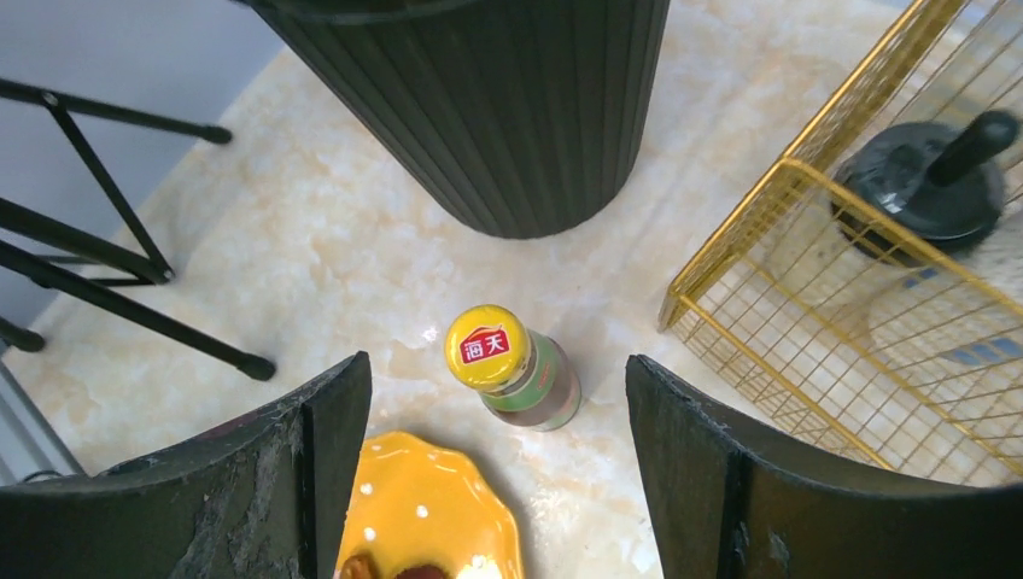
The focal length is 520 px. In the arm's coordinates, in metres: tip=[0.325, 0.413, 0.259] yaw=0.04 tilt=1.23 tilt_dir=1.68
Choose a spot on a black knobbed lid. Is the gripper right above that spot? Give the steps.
Black knobbed lid: at (925, 174)
Going straight down, the gripper lands at: (567, 438)
Gap right in the image ≈ 0.171 m
Gap up in the image ≈ 0.092 m
Image right, in the arm's axes = (cos(yaw), sin(yaw)) = (cos(0.04), sin(0.04)) = (0.999, 0.040)
Image up, in the arm's axes = (-sin(yaw), cos(yaw)) = (-0.040, 0.999)
Move = gap right × image right + gap up × image up = 0.171 × (0.999, 0.040) + 0.092 × (-0.040, 0.999) = (0.167, 0.099) m
New position = tip + move = (0.325, 0.413) + (0.167, 0.099) = (0.492, 0.512) m
Length of the move = √(0.167² + 0.099²) = 0.194 m
Lined up (within 0.02 m)? 0.194 ≥ 0.02, so no
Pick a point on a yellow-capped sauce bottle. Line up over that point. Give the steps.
Yellow-capped sauce bottle: at (506, 361)
Going straight down, the gripper lands at: (567, 438)
Gap right in the image ≈ -0.007 m
Gap up in the image ≈ 0.011 m
Image right, in the arm's axes = (cos(yaw), sin(yaw)) = (cos(0.04), sin(0.04)) = (0.999, 0.040)
Image up, in the arm's axes = (-sin(yaw), cos(yaw)) = (-0.040, 0.999)
Move = gap right × image right + gap up × image up = -0.007 × (0.999, 0.040) + 0.011 × (-0.040, 0.999) = (-0.007, 0.011) m
New position = tip + move = (0.325, 0.413) + (-0.007, 0.011) = (0.318, 0.424) m
Length of the move = √((-0.007)² + 0.011²) = 0.013 m
Already lined up (within 0.02 m)? 0.013 < 0.02, so yes
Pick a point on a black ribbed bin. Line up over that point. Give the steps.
Black ribbed bin: at (495, 87)
Going straight down, the gripper lands at: (567, 438)
Gap right in the image ≈ -0.008 m
Gap up in the image ≈ 0.124 m
Image right, in the arm's axes = (cos(yaw), sin(yaw)) = (cos(0.04), sin(0.04)) = (0.999, 0.040)
Image up, in the arm's axes = (-sin(yaw), cos(yaw)) = (-0.040, 0.999)
Move = gap right × image right + gap up × image up = -0.008 × (0.999, 0.040) + 0.124 × (-0.040, 0.999) = (-0.013, 0.124) m
New position = tip + move = (0.325, 0.413) + (-0.013, 0.124) = (0.312, 0.537) m
Length of the move = √((-0.013)² + 0.124²) = 0.125 m
Already lined up (within 0.02 m)? 0.125 ≥ 0.02, so no
